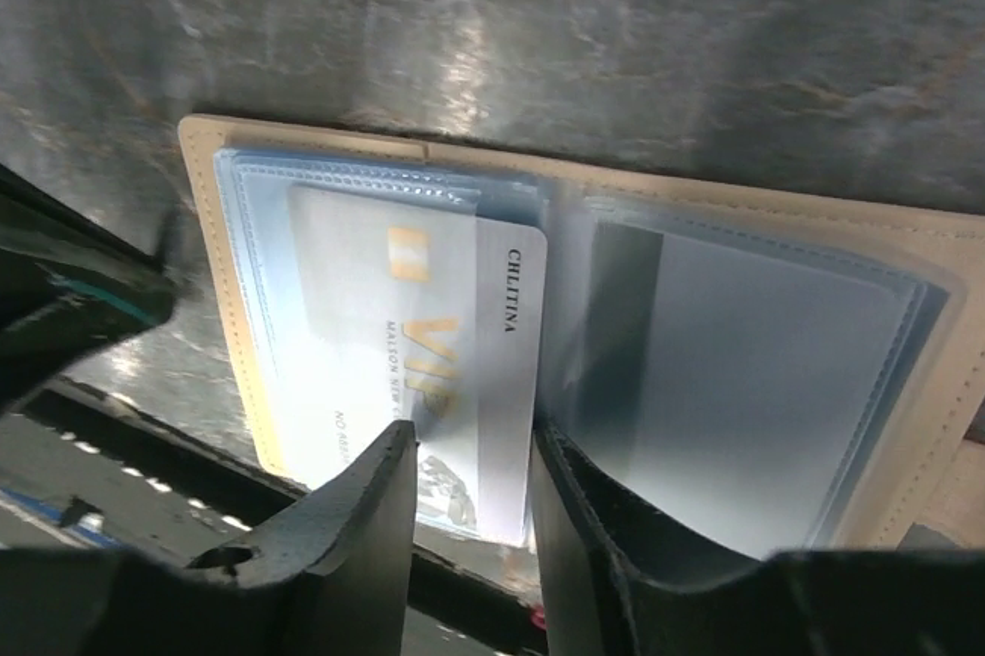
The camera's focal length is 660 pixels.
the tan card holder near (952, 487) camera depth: 12 cm.
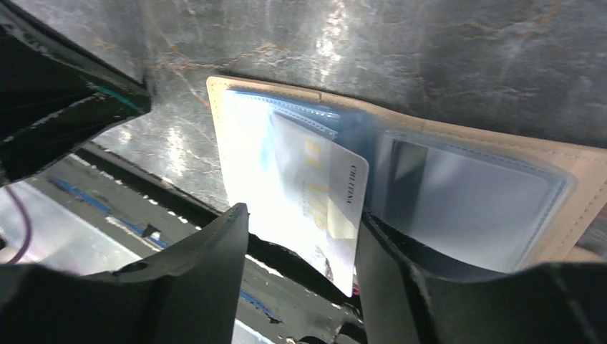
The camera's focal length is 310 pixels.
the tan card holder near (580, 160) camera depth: 10 cm.
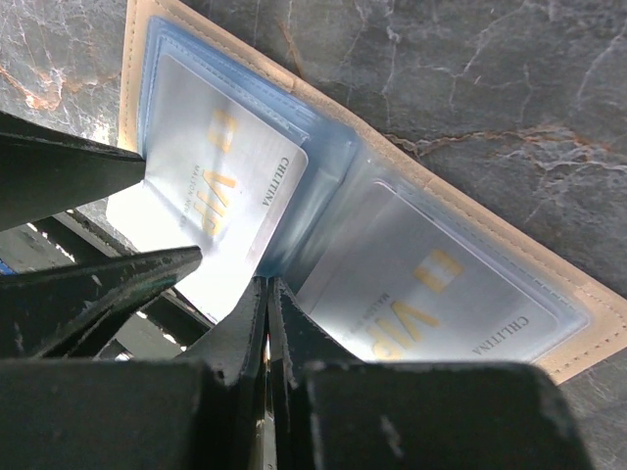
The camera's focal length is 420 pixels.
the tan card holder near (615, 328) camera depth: 10 cm.
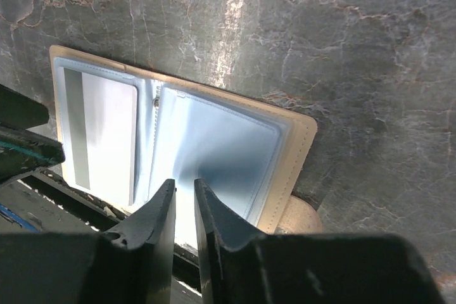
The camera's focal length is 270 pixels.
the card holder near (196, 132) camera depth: 14 cm.
